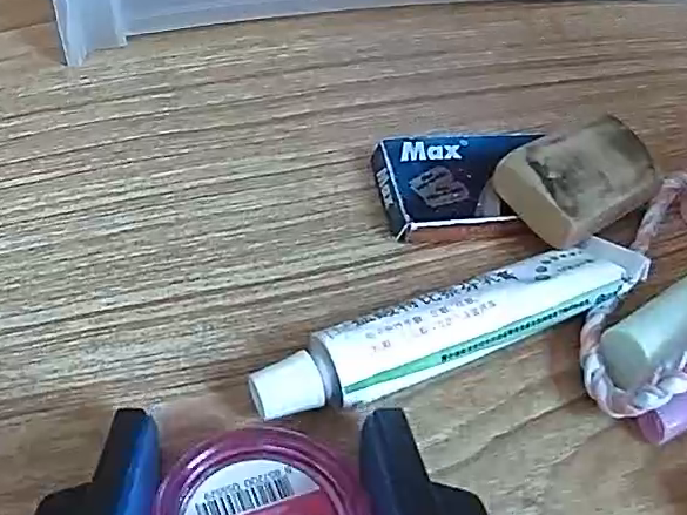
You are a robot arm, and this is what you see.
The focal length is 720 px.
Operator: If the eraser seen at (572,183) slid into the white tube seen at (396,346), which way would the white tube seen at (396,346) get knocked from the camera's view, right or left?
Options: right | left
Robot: left
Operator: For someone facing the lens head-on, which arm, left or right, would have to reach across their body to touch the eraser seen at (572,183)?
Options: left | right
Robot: right
